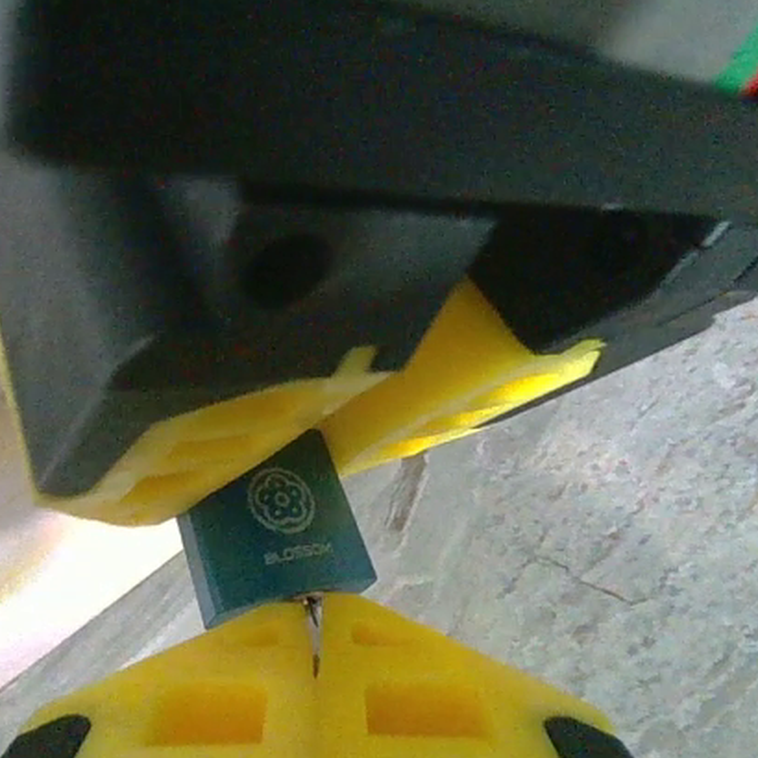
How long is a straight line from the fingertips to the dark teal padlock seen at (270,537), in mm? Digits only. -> 16
